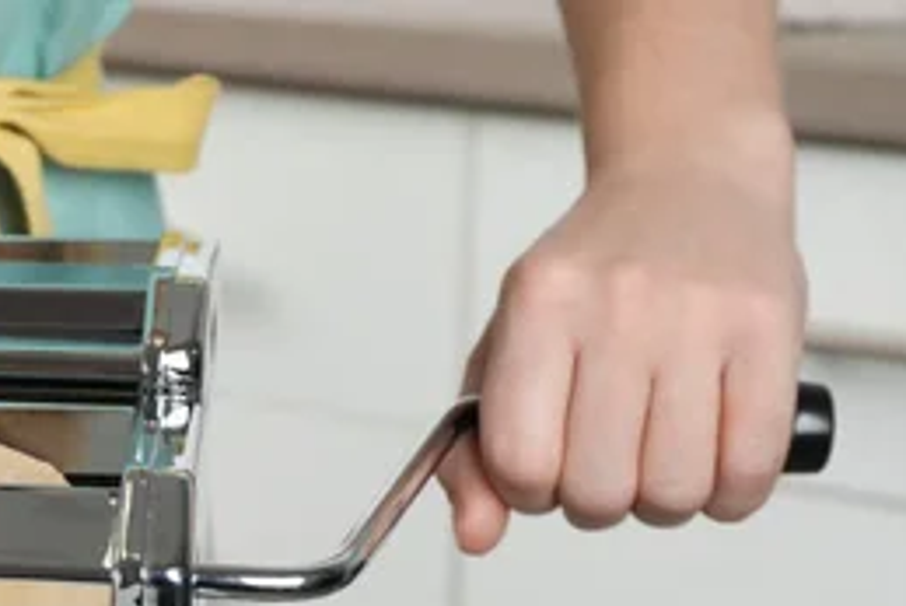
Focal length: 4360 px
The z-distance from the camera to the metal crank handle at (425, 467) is 101.3 cm.
